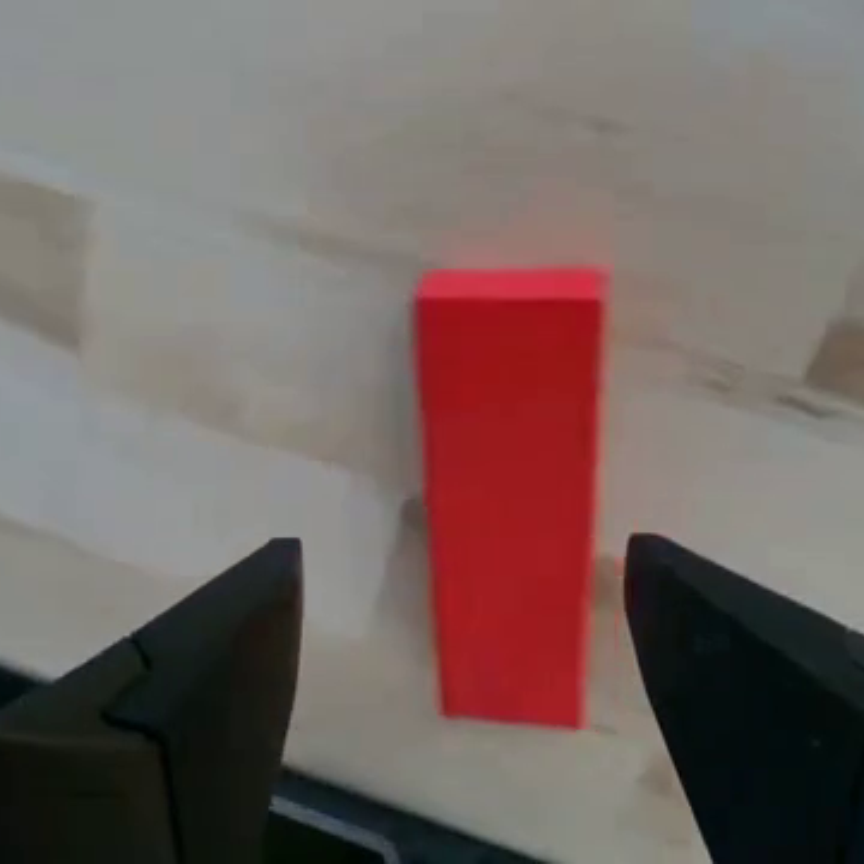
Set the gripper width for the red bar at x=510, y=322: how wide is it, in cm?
2.9 centimetres
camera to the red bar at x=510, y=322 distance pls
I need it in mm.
119 millimetres
